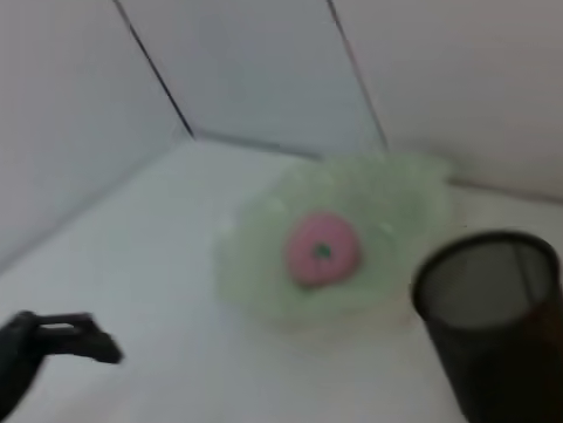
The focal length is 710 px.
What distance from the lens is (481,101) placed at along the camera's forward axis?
561 mm

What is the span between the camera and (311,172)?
0.75m

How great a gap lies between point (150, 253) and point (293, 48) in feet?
0.95

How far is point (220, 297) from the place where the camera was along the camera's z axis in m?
0.69

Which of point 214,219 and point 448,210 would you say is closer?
point 448,210

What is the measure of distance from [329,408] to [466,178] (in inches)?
9.83

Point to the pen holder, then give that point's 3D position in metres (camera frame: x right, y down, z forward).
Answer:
(502, 333), at (0.116, 0.064, 0.373)

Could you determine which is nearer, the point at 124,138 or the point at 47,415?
the point at 47,415

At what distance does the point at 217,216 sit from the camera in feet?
2.71

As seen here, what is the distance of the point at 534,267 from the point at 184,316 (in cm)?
36.5

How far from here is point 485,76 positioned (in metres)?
0.54

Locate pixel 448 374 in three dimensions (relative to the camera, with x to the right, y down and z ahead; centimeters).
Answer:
(9.8, 9.6, 41.7)

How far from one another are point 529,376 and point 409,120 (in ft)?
1.00

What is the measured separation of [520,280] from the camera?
0.43m

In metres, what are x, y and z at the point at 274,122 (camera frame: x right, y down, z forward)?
(-0.008, -0.102, 0.810)

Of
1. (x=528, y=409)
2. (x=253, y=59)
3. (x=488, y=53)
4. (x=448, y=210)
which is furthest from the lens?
(x=253, y=59)

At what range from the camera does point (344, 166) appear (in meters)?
0.70

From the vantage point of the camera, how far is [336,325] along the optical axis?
1.919 feet
